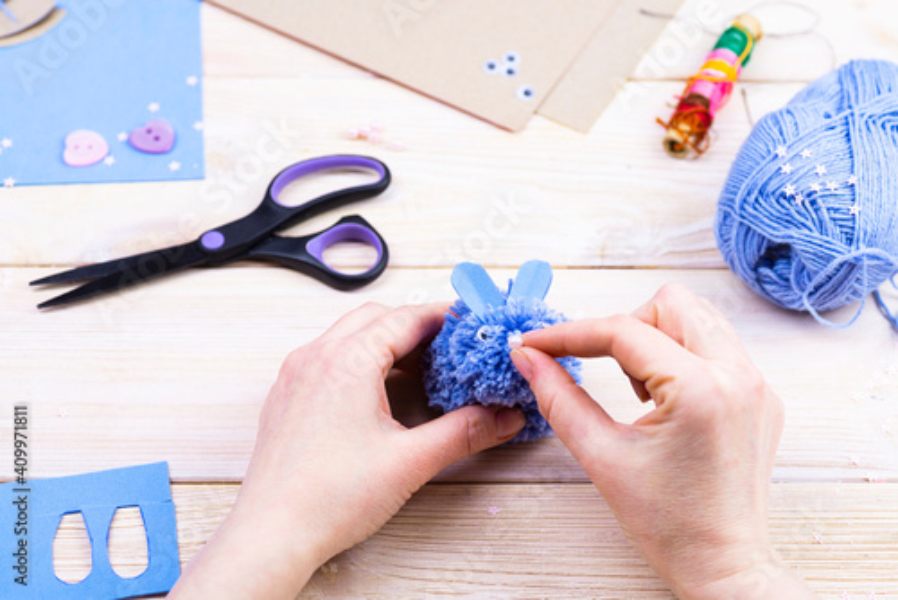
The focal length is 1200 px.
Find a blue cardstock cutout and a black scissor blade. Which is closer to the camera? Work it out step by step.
Blue cardstock cutout: at (476, 288), depth ≈ 56.8 cm
Black scissor blade: at (133, 275), depth ≈ 63.6 cm
Depths: 56.8 < 63.6
Closer: blue cardstock cutout
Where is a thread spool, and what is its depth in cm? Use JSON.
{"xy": [710, 88], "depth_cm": 68.9}
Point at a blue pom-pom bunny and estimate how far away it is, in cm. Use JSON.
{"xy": [487, 344], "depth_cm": 54.4}
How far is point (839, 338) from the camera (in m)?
0.645
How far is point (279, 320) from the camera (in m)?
0.639
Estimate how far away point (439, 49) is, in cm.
73.4
